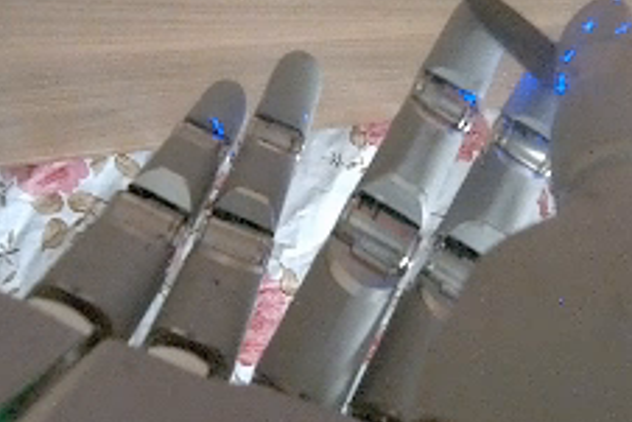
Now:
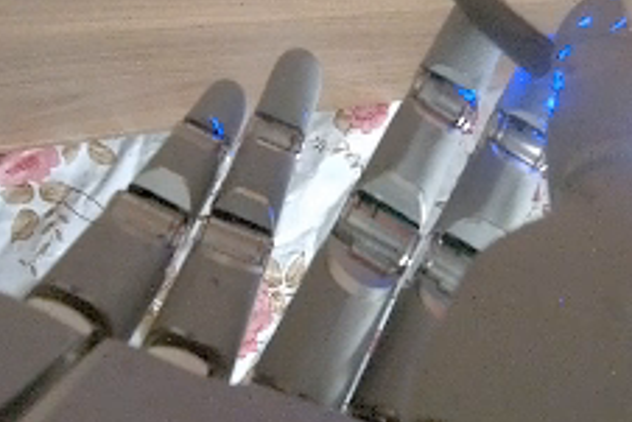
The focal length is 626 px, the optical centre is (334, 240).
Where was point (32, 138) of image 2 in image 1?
[63, 150]
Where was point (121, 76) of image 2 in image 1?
[153, 93]
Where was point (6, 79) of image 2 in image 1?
[47, 96]
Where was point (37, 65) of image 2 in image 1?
[76, 83]
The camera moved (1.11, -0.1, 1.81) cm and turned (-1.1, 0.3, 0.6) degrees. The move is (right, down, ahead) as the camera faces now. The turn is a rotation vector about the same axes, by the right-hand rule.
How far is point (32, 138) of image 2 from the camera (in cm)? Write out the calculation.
Same point in image 1: (63, 150)
Lens distortion: small, but non-square pixels can throw off triangulation
Estimated depth ≈ 45.1 cm
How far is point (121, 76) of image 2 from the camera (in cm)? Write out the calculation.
Same point in image 1: (153, 93)
Lens distortion: small, but non-square pixels can throw off triangulation
Estimated depth ≈ 39.2 cm
